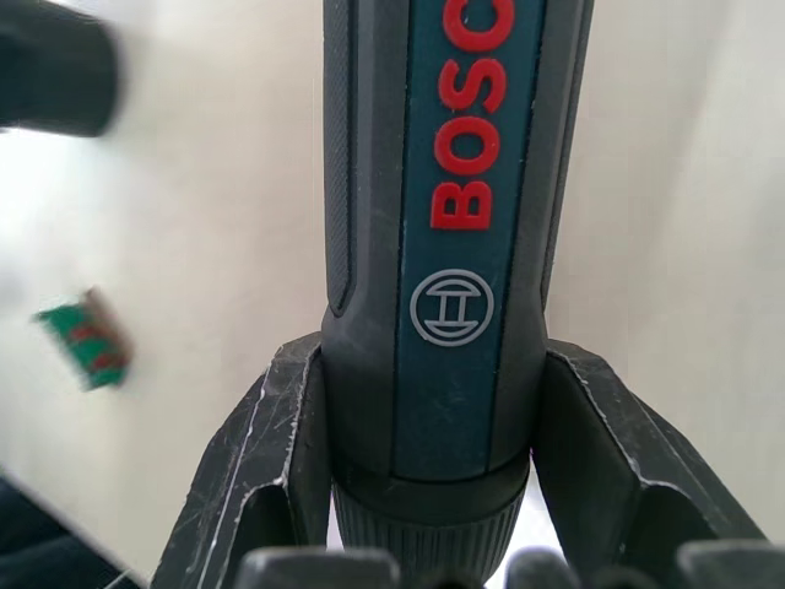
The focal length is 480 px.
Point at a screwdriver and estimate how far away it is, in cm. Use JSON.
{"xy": [454, 185], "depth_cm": 6.1}
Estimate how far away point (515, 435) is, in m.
0.079
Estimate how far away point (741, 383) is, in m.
0.101
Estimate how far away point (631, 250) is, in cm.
10.9
